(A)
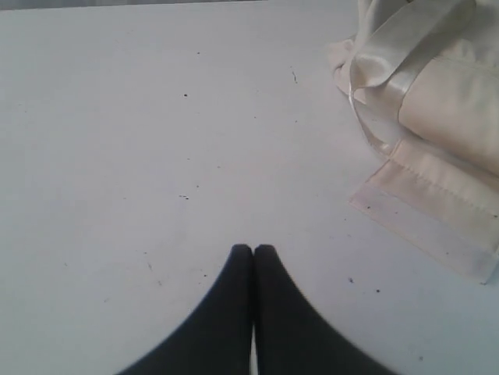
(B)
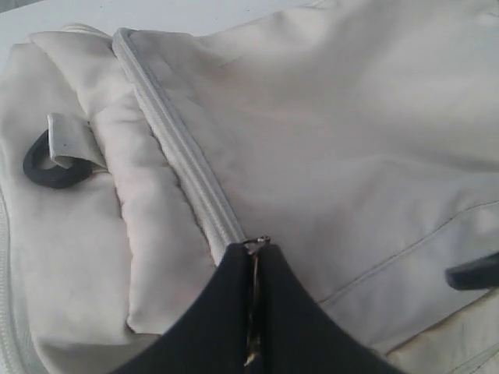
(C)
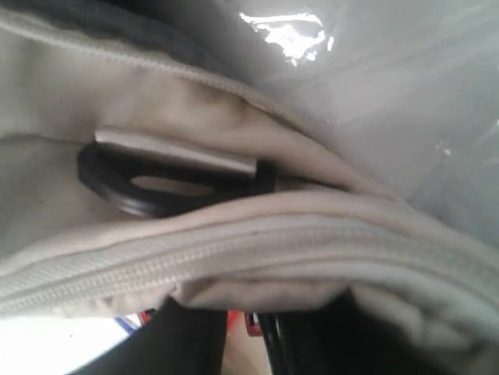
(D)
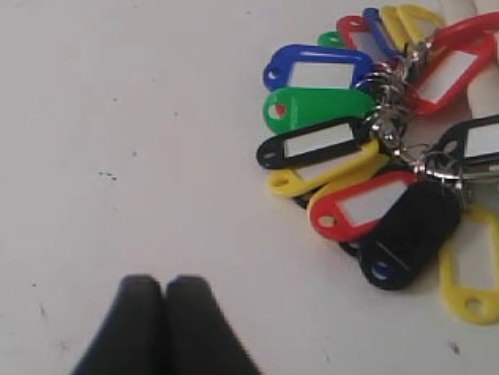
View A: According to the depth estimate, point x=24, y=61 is 19 in from the camera.
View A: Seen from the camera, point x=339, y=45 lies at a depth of 18 in.
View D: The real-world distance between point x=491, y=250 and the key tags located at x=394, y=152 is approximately 2 in.
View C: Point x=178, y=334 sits 3 in from the camera.
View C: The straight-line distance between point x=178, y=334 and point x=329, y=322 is 1 in.
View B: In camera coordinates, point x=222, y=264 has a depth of 4 in.
